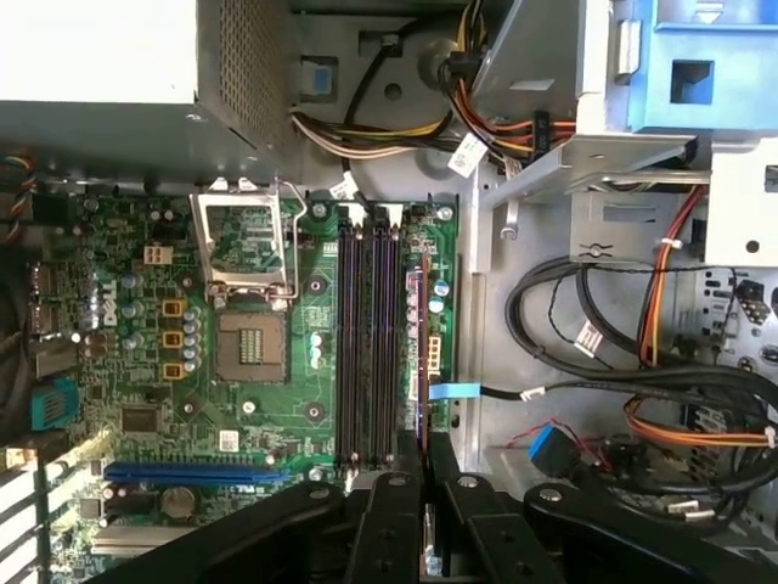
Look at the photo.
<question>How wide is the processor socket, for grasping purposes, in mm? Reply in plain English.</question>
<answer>The processor socket measures 40 mm across.</answer>
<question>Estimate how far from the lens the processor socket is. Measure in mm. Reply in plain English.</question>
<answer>The processor socket has a depth from the camera of 283 mm.</answer>
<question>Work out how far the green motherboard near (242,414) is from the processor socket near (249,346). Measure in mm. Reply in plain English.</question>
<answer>Taking depth into account, the green motherboard and the processor socket are 42 mm apart.</answer>
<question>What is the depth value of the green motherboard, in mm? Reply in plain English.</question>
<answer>In camera coordinates, the green motherboard has a depth of 287 mm.</answer>
